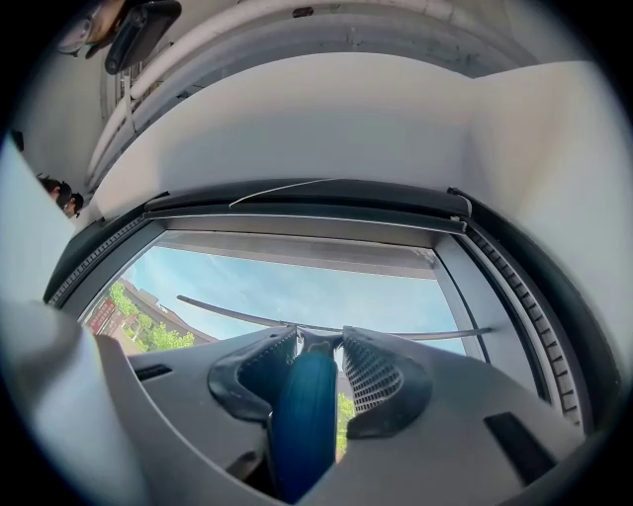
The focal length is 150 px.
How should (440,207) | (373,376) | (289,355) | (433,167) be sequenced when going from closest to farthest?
1. (373,376)
2. (289,355)
3. (440,207)
4. (433,167)

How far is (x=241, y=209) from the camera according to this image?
21.1cm

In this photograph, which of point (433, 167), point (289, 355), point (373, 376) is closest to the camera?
point (373, 376)

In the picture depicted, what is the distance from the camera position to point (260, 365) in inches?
2.56

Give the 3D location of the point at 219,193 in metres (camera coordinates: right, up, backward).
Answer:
(-0.189, 0.114, -0.239)

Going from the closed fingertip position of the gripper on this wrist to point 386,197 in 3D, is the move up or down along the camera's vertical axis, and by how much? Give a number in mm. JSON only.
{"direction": "up", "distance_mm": 135}

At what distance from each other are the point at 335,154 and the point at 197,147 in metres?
0.379

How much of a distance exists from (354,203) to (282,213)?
3.98 inches

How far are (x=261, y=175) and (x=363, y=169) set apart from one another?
0.770ft

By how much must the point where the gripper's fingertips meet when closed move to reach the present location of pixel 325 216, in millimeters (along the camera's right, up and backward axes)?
(15, 101, -84)

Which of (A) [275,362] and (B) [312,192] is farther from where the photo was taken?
(B) [312,192]

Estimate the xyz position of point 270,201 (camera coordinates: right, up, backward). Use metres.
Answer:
(-0.075, 0.080, -0.216)

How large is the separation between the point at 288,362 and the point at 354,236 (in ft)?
0.718

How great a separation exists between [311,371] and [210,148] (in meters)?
0.496

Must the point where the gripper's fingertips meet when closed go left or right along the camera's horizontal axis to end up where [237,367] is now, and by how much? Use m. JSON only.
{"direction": "left", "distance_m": 0.029}

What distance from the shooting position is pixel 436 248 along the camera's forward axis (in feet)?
0.783

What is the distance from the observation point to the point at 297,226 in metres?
0.270

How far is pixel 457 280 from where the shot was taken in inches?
7.10

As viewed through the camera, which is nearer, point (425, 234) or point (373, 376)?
point (373, 376)

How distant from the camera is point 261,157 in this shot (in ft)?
0.975

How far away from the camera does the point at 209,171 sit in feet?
1.084

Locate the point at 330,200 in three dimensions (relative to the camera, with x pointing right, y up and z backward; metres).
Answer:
(0.016, 0.076, -0.205)

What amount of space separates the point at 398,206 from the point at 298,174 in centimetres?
22.6

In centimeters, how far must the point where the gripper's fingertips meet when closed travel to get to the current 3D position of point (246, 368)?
5.8

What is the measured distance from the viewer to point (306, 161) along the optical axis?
0.291 m

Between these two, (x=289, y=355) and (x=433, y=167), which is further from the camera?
(x=433, y=167)

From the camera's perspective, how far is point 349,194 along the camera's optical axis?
0.204 meters
